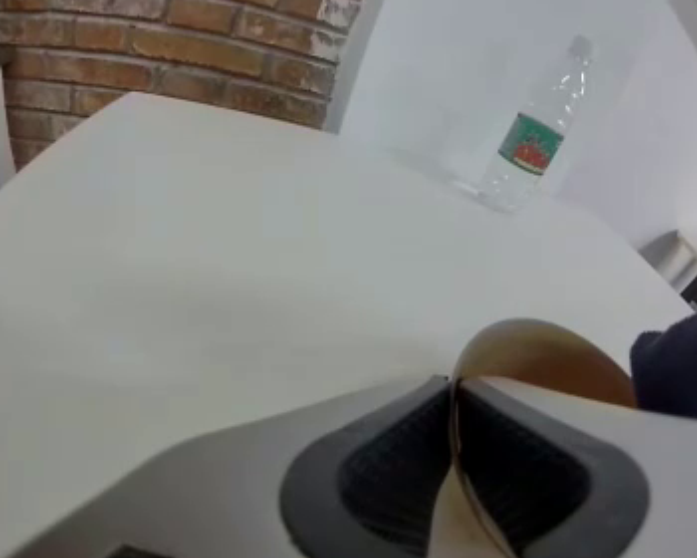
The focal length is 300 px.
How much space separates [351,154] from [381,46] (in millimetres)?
128

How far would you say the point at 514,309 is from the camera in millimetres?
207

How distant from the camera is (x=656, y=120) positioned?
51.4 centimetres

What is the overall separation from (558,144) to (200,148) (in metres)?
0.358

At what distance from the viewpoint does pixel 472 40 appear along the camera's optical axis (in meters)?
0.262

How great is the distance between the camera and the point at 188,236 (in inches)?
7.08

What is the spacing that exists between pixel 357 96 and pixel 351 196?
149 millimetres

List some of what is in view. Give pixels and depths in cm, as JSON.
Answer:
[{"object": "bowl", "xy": [560, 367], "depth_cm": 13.4}]

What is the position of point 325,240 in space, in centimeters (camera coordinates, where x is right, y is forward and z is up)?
(-1.6, 21.1, 2.7)

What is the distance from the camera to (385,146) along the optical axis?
1.185ft

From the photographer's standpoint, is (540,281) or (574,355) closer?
(574,355)

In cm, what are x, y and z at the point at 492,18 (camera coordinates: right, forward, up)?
(15.1, 24.1, 30.3)

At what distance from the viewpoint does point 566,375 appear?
0.437 ft

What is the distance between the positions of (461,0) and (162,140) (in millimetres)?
337

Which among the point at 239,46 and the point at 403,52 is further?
the point at 239,46

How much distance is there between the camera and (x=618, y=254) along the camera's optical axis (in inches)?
13.39

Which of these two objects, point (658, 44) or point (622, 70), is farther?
point (658, 44)

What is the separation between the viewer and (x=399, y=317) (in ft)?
0.589
